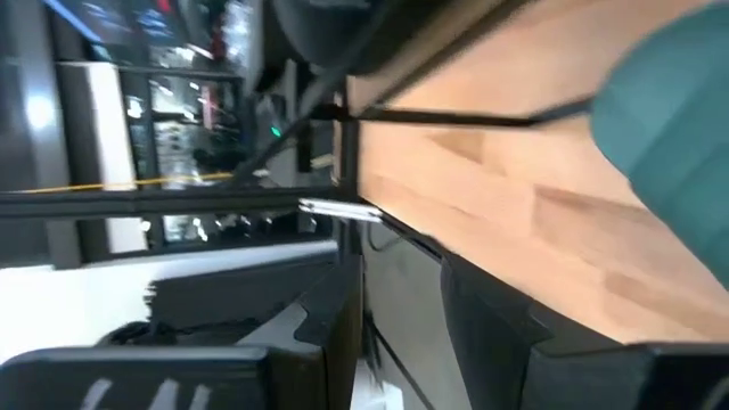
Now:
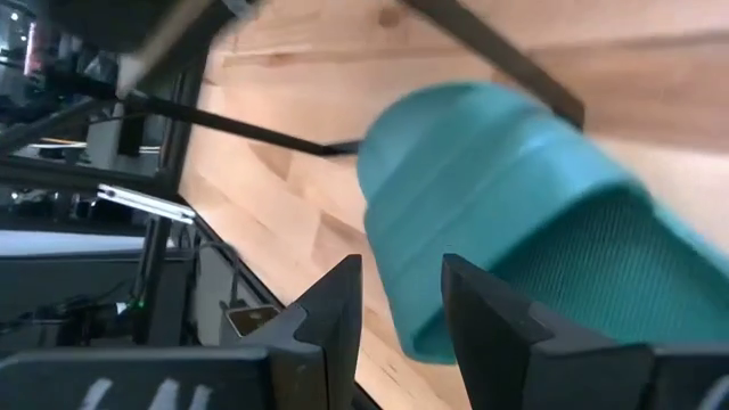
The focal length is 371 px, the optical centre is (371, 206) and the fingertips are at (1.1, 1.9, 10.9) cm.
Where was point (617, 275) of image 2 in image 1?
out of view
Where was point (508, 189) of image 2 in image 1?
out of view
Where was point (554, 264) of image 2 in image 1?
out of view
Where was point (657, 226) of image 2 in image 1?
out of view
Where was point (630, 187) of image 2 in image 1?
out of view
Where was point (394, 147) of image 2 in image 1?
[657, 98]
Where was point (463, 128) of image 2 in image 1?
out of view
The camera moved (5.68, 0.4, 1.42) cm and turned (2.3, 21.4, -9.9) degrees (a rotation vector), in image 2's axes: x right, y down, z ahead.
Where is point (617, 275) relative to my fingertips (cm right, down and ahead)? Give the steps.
Match in image 1: out of view, so can't triangulate
Depth by eye ≈ 14.5 cm
Right of the camera = (x - centre x) · depth / focal length = (617 - 371) · 14.5 / 371 = 9.6 cm
Down from the camera = (y - centre y) · depth / focal length = (275 - 206) · 14.5 / 371 = 2.7 cm
Offset = (right, down, depth) - fingertips = (9.6, 2.7, 14.5) - (1.1, 1.9, 10.9) = (8.5, 0.8, 3.6) cm
Between the fingers? no
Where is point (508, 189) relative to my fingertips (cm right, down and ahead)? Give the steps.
Match in image 1: out of view, so can't triangulate
Depth by eye ≈ 13.5 cm
Right of the camera = (x - centre x) · depth / focal length = (508 - 371) · 13.5 / 371 = 5.0 cm
Down from the camera = (y - centre y) · depth / focal length = (189 - 206) · 13.5 / 371 = -0.6 cm
Offset = (right, down, depth) - fingertips = (5.0, -0.6, 13.5) - (1.1, 1.9, 10.9) = (3.9, -2.5, 2.6) cm
Between the fingers? no
